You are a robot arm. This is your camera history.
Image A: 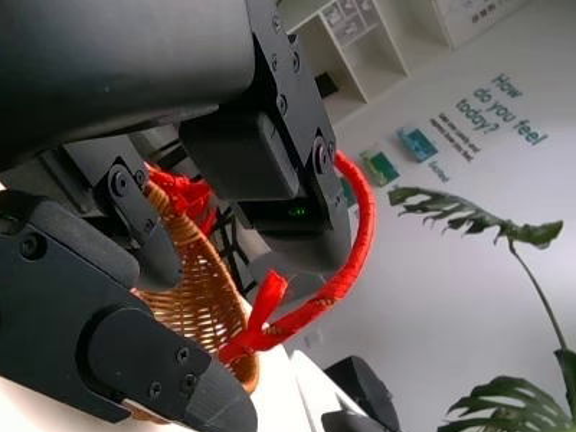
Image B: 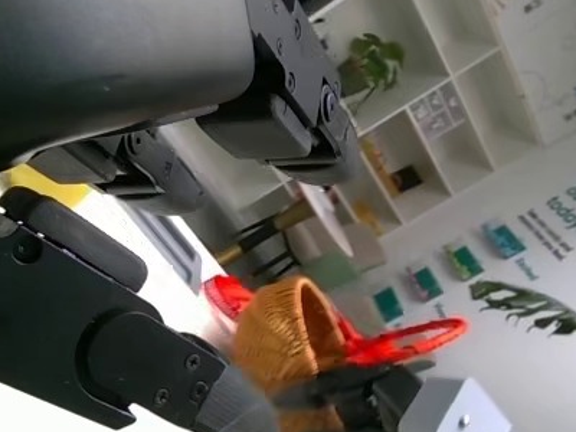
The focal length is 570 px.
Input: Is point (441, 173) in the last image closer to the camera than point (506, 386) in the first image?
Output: no
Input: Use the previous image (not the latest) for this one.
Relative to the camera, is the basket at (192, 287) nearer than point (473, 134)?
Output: yes
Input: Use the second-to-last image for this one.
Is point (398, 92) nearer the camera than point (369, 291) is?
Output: no
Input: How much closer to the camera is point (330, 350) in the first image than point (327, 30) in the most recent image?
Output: 2 feet
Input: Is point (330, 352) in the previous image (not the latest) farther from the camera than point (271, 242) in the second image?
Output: no
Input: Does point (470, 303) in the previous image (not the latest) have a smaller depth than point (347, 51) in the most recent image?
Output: yes
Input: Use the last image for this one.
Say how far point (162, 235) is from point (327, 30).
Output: about 11 feet
